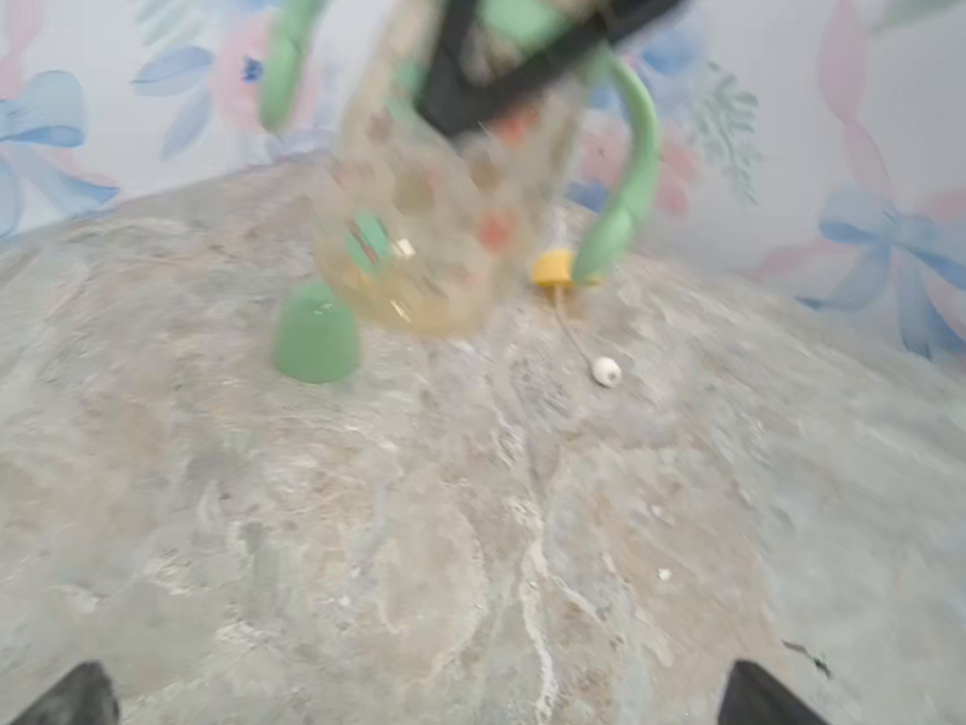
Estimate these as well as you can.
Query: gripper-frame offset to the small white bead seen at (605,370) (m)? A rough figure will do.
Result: right by 0.14 m, down by 0.15 m, forward by 0.35 m
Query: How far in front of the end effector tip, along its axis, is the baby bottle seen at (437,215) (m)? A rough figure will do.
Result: 0.12 m
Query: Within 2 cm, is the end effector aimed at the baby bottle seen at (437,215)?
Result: no
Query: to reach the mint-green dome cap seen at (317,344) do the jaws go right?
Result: no
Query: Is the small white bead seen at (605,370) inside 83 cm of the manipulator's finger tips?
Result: yes
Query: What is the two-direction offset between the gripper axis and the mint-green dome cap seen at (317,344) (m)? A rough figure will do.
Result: left by 0.07 m, down by 0.11 m
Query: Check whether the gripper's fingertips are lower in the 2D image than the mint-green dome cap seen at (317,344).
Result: yes
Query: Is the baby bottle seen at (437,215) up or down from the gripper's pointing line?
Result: up
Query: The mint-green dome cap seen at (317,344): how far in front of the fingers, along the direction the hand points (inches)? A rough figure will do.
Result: 12 in
